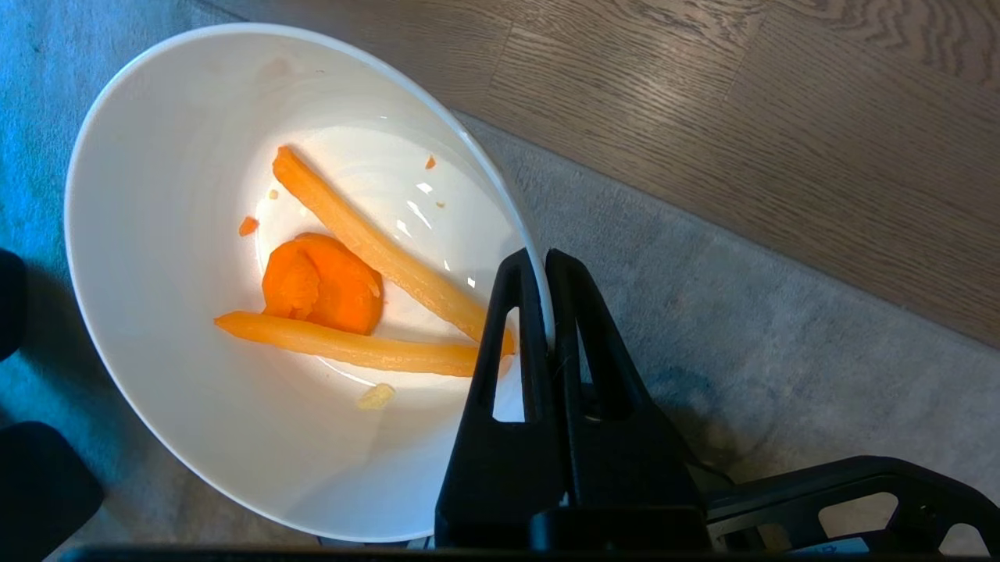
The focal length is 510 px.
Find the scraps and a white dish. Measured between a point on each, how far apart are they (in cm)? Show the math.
Scraps: at (320, 284), depth ≈ 14.6 cm
White dish: at (173, 352), depth ≈ 13.8 cm
Gap in the image plane ≈ 4.3 cm
Depth gap = 14.6 - 13.8 = 0.8 cm
Straight-line distance = √(gap in the image plane² + depth gap²) = √(4.3² + 0.8²) = 4.4 cm
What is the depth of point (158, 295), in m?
0.14
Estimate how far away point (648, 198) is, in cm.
71.0
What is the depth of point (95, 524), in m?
1.11
